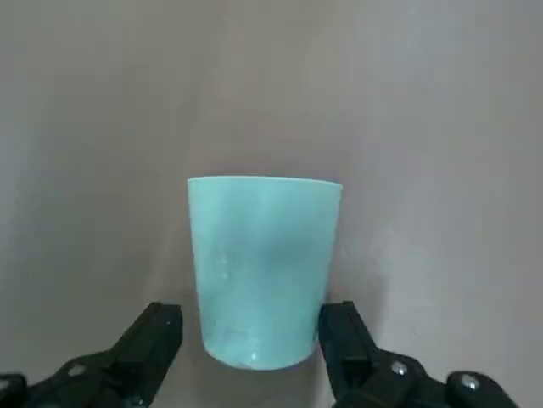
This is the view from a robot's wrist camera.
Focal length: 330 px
Tell me: pixel 310,363 or pixel 233,28, which is nearer the camera?
Pixel 310,363.
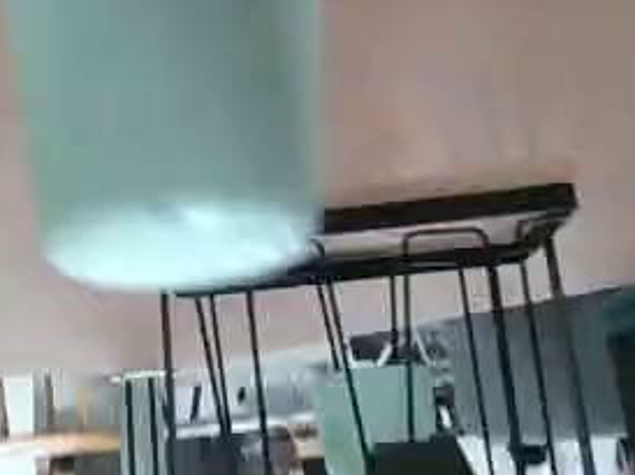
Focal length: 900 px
Tell me: pixel 378,47 or pixel 22,79, which is nearer the camera?
Pixel 22,79.
